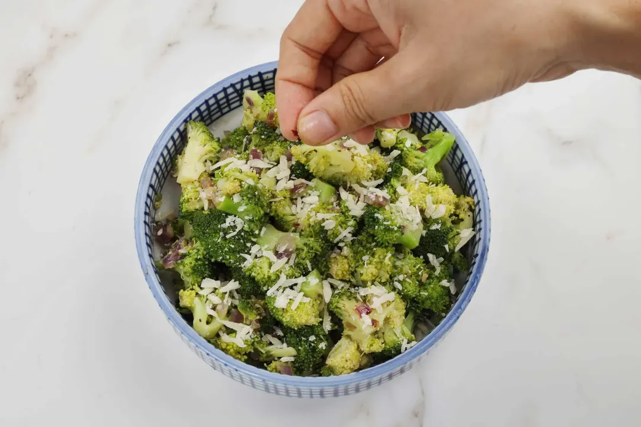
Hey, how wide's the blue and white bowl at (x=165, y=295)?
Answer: ~163 mm
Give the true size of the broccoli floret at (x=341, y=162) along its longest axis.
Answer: ~45 mm
